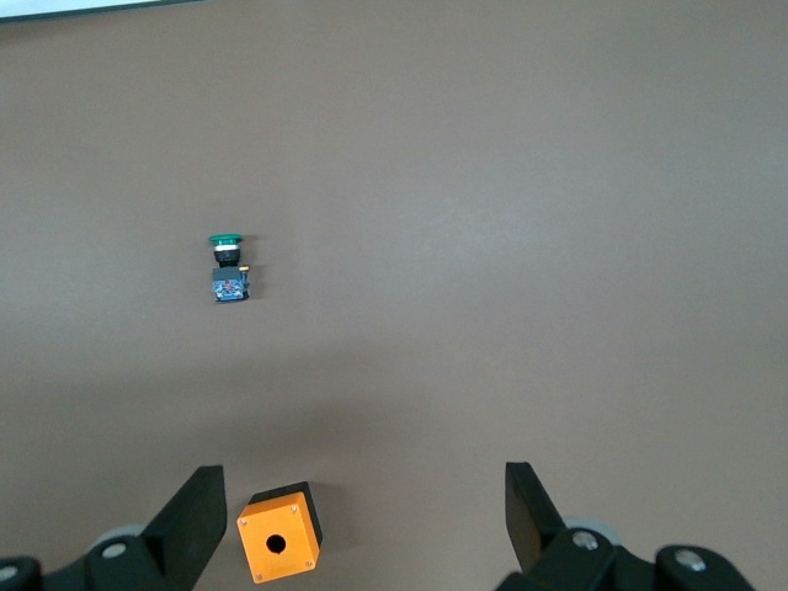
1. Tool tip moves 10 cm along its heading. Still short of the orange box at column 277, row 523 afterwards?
Yes.
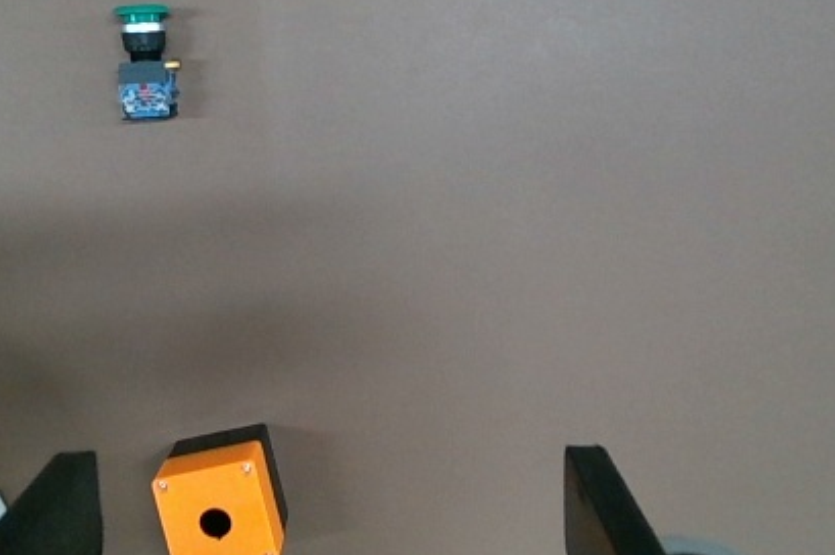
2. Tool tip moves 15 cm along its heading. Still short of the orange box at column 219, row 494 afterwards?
Yes.
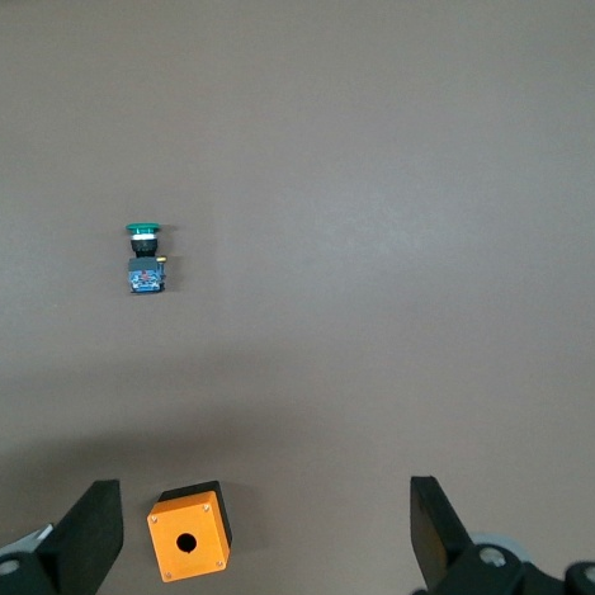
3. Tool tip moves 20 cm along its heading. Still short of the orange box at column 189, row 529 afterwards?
Yes.
